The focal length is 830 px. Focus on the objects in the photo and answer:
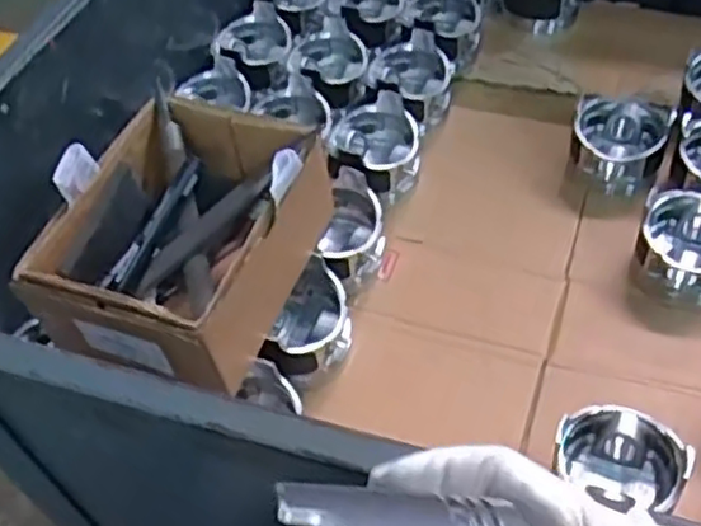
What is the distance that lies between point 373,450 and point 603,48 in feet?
2.300

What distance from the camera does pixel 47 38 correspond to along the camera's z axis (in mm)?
659

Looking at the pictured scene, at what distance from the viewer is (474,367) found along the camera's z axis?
691 millimetres

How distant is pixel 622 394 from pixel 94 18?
533mm

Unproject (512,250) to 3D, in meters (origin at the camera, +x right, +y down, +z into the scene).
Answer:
(0.147, -0.011, 0.751)

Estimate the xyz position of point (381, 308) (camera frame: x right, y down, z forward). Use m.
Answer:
(0.027, 0.040, 0.731)

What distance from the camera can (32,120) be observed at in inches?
25.88

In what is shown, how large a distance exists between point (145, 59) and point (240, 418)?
50.8cm

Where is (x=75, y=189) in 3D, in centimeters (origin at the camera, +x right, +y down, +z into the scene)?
(-19.5, -5.2, 59.9)

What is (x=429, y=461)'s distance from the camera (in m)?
0.296

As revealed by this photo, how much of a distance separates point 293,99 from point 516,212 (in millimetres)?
247

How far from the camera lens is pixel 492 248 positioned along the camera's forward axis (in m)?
0.756

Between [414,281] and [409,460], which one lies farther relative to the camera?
[414,281]

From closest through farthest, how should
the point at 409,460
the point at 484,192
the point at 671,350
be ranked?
the point at 409,460, the point at 671,350, the point at 484,192

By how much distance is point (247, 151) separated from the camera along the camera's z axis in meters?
0.669

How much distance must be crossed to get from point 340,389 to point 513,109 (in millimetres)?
372

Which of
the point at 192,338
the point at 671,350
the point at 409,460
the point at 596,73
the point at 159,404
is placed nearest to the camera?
the point at 409,460

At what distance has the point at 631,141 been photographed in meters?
0.804

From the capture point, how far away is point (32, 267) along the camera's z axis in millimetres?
571

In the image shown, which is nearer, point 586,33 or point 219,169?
point 219,169

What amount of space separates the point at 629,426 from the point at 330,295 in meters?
0.260

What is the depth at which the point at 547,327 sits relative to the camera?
698mm

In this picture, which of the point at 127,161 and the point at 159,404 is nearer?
the point at 159,404
